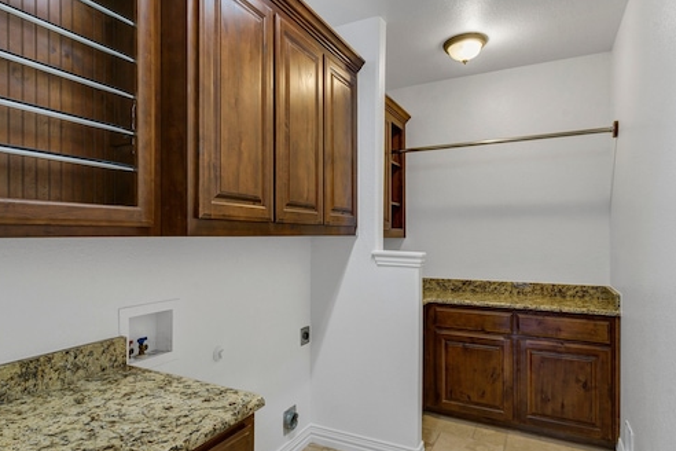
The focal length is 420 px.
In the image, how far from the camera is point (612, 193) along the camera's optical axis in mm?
3016

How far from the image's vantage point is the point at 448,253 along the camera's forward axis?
11.8 ft

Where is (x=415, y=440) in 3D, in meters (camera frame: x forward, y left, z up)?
(2.36, -0.43, -1.21)

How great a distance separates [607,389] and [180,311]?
8.33 ft

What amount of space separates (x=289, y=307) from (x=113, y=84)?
155cm

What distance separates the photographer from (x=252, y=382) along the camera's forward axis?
2.11 meters

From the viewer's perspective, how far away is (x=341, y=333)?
101 inches

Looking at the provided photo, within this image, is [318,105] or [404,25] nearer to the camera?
[318,105]

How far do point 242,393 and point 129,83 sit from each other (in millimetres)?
971

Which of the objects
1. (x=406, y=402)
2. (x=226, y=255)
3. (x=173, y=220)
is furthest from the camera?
(x=406, y=402)

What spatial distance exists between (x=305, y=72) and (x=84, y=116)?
1.02m

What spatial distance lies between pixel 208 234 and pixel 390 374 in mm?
1538

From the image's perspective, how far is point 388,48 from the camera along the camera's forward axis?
298 centimetres

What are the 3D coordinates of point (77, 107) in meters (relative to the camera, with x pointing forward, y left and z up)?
(1.24, 0.79, 0.36)

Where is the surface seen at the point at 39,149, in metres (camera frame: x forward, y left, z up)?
(1.15, 0.85, 0.22)

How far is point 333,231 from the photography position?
2239 mm

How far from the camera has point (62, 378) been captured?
1219mm

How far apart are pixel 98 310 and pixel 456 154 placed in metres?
2.96

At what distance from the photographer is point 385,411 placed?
244 centimetres

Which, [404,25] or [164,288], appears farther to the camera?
[404,25]

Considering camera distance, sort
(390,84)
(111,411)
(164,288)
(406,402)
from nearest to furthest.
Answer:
(111,411) → (164,288) → (406,402) → (390,84)

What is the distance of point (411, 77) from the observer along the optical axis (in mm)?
3548
